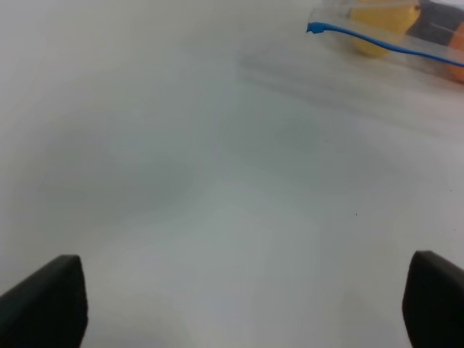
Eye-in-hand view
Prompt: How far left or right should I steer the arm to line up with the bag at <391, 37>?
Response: Right 6.5 in

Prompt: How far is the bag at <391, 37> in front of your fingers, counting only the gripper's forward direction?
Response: Roughly 15.2 in

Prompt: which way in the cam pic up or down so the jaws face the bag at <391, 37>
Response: Up

